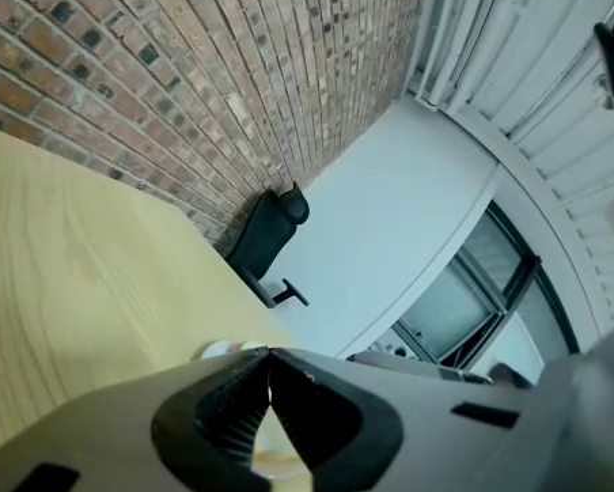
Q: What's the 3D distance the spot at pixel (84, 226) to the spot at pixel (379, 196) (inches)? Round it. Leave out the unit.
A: 66
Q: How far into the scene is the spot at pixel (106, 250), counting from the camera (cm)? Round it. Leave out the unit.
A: 17
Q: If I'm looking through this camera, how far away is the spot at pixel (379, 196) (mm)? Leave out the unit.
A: 1566
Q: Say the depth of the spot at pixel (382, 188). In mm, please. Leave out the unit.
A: 1575
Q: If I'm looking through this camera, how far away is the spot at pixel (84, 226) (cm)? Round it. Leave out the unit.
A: 15
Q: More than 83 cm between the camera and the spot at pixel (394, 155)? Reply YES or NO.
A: YES
